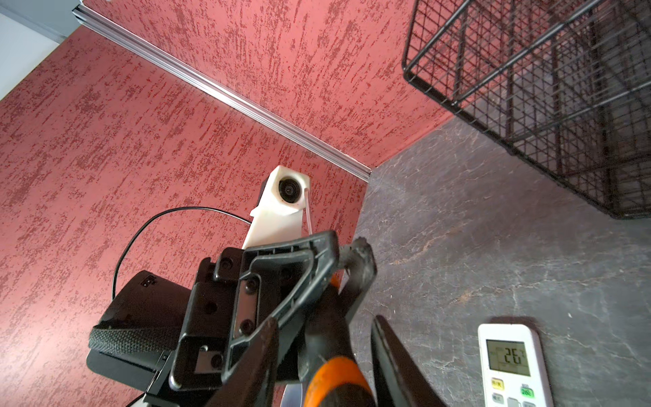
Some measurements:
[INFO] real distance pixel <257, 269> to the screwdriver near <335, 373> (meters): 0.074
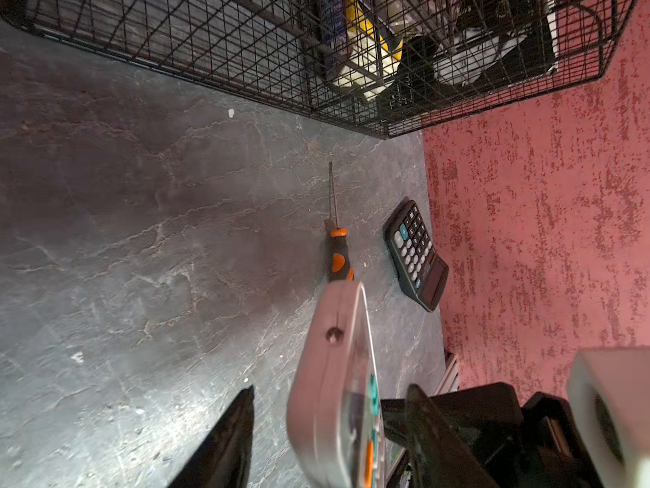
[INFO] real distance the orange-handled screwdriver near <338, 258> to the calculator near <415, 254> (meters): 0.198
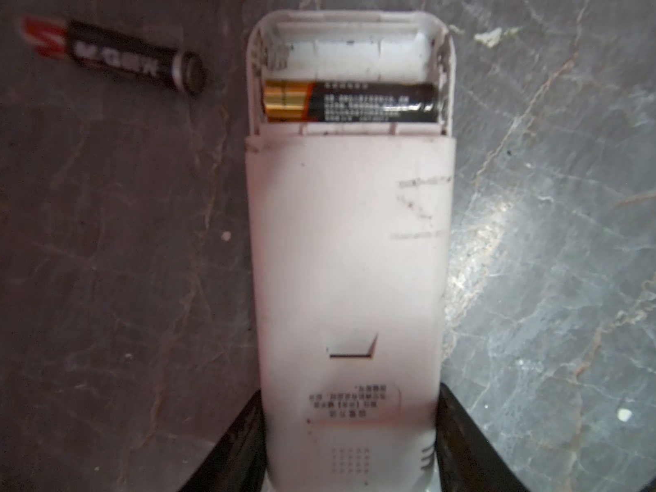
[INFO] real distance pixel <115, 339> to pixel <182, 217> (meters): 0.048
